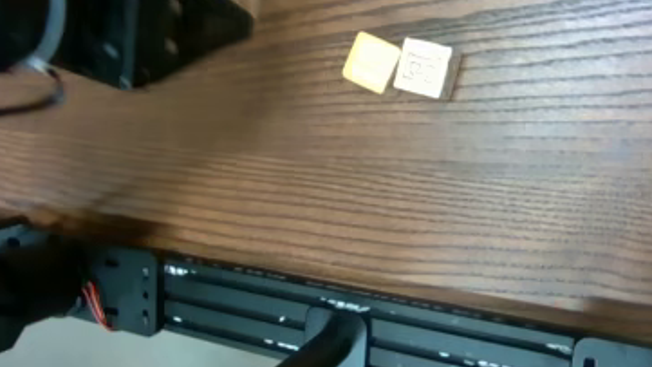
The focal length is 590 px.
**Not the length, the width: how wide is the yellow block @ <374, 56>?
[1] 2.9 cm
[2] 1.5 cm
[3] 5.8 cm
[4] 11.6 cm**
[1] 2.9 cm

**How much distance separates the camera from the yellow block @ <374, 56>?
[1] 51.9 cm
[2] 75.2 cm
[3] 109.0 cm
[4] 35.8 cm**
[4] 35.8 cm

